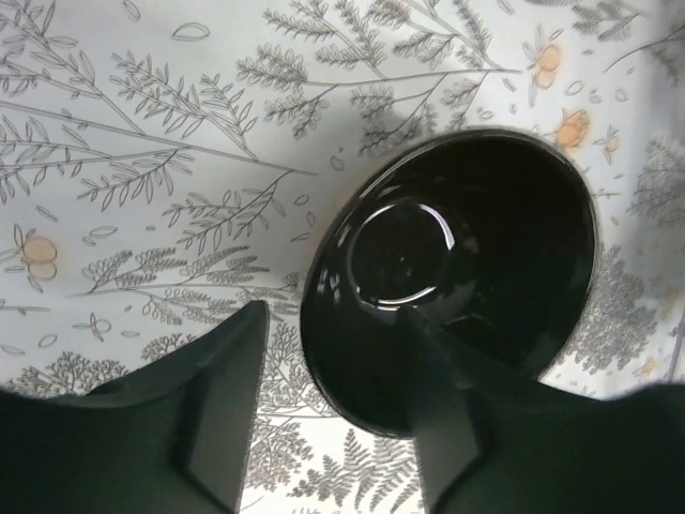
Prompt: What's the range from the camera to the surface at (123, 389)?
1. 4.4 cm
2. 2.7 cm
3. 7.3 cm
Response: 3. 7.3 cm

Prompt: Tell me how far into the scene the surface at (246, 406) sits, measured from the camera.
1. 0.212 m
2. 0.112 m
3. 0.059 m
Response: 2. 0.112 m

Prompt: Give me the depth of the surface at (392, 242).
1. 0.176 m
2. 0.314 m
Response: 1. 0.176 m

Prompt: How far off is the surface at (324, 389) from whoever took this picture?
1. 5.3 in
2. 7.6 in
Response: 1. 5.3 in

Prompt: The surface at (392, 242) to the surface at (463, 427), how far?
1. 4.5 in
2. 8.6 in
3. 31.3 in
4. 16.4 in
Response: 1. 4.5 in

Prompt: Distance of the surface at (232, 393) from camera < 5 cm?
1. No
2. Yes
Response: 1. No

